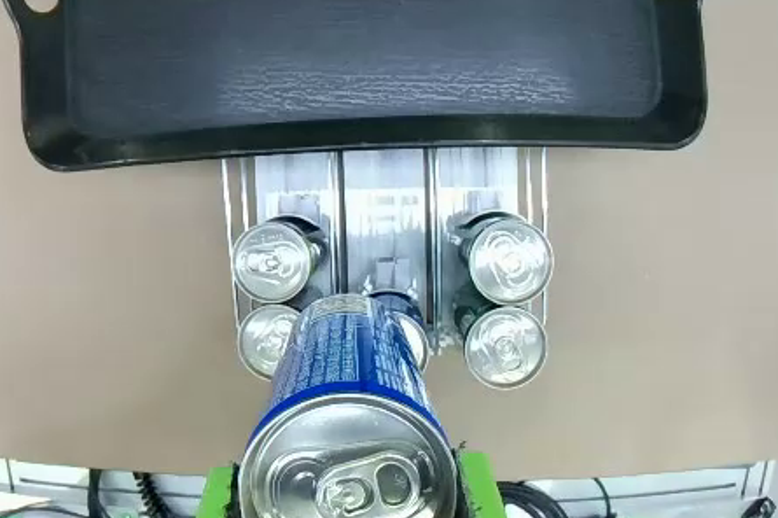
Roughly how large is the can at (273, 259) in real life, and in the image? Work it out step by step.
Physical span ≈ 5.6 cm
Opposite edges: (233, 259), (320, 259)
Apparent span = 320 - 233 = 87 px
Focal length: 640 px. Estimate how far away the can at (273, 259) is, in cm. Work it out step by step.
Depth = focal length · physical span / apparent span = 640 · 5.6 / 87 = 41.2 cm
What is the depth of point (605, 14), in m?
0.300
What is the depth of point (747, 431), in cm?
49.3
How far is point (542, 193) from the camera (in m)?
0.484
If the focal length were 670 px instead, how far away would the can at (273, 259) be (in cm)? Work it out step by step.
Depth = focal length · physical span / apparent span = 670 · 5.6 / 87 = 43.1 cm
